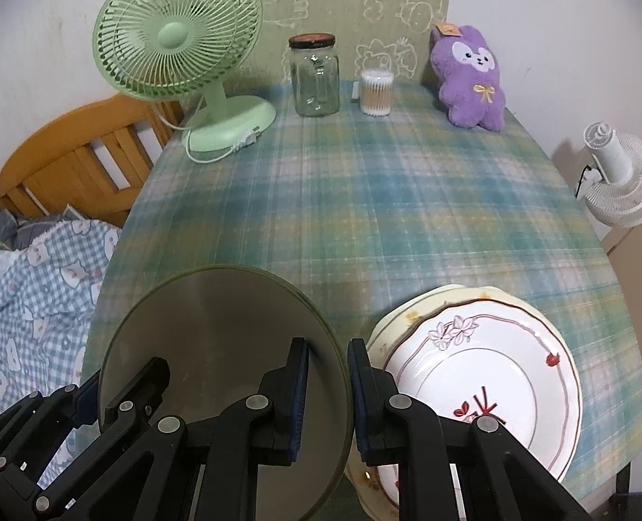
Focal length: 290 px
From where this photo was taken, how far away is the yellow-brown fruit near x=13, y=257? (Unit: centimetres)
not in view
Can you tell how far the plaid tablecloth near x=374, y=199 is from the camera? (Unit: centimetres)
32.9 centimeters
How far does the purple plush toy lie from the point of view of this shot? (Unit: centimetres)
36.9 centimeters
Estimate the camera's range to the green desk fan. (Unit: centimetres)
25.3 centimeters
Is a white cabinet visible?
nope
